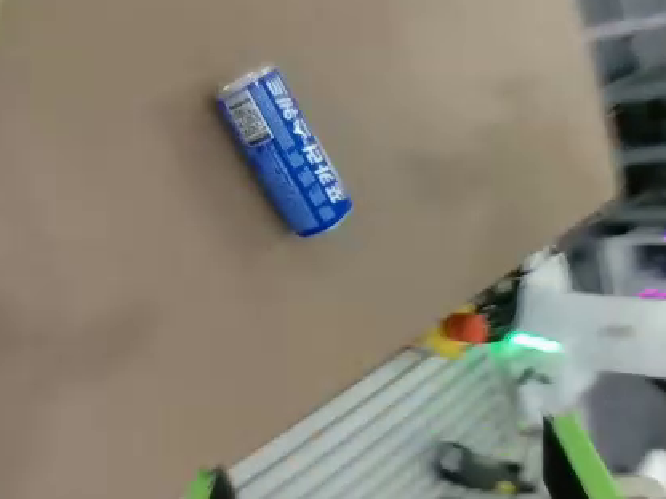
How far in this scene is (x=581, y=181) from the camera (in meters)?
0.92

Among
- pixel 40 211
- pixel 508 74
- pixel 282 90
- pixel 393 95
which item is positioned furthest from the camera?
pixel 508 74

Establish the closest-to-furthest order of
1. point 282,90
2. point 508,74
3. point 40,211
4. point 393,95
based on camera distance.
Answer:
point 40,211, point 282,90, point 393,95, point 508,74

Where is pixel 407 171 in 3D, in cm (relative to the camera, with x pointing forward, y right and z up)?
(60.8, 7.9, 8.2)

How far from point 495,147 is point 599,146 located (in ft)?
1.25

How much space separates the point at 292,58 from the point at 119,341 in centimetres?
28.4

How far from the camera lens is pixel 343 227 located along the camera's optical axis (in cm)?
54.5

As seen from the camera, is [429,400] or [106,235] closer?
[106,235]

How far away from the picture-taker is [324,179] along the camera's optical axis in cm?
46.3

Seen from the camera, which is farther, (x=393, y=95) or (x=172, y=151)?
(x=393, y=95)

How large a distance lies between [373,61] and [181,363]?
0.35 metres

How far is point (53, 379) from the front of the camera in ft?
1.19

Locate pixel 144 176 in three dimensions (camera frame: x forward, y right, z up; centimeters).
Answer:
(41.1, -13.9, 5.4)

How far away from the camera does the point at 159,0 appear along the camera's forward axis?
1.343 ft

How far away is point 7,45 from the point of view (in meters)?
0.33

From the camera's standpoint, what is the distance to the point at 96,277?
386mm

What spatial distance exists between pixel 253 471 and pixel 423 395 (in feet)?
0.95

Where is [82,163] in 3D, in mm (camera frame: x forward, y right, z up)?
(377, -175, 60)

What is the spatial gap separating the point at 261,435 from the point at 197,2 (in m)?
0.37

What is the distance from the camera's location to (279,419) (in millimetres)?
498

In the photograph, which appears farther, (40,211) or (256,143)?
(256,143)

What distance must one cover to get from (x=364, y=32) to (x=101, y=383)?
0.41 metres

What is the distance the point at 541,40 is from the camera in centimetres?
82.3
